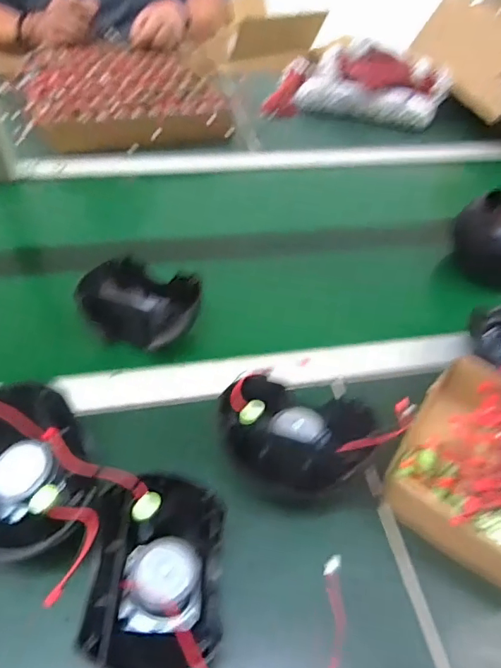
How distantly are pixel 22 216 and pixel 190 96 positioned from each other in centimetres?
36.2

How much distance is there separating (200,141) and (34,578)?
702mm

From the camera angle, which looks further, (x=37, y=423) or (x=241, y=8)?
(x=241, y=8)

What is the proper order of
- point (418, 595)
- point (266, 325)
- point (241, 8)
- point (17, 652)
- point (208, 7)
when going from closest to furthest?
point (17, 652) < point (418, 595) < point (266, 325) < point (208, 7) < point (241, 8)

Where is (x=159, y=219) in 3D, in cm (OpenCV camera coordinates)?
(-17.2, -21.4, 90.8)

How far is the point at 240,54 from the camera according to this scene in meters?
1.509

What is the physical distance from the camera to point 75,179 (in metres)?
0.789

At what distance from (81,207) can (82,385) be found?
1.558ft

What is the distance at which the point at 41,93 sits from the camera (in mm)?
837

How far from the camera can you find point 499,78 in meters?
0.924

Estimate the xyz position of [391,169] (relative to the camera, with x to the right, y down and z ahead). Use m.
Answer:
(0.255, -0.295, 0.869)

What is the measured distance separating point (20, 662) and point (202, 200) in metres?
0.760

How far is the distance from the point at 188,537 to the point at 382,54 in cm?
102.4

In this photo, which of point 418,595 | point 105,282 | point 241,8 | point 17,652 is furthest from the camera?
point 241,8

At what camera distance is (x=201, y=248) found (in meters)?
0.647

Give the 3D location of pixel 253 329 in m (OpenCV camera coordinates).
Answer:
(0.005, -0.007, 0.691)

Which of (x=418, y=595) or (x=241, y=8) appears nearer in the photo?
(x=418, y=595)

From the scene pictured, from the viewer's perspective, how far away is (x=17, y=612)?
347mm

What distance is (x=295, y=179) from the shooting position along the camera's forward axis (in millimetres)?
915

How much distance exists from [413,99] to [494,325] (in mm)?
618

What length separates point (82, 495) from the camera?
348 mm

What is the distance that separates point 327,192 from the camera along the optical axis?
0.917 m
